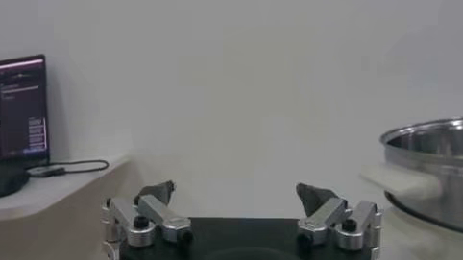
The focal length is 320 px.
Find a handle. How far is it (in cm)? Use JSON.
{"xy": [407, 183], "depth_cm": 31.8}
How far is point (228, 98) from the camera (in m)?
0.70
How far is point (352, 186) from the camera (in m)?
0.69
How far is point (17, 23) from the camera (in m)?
0.75
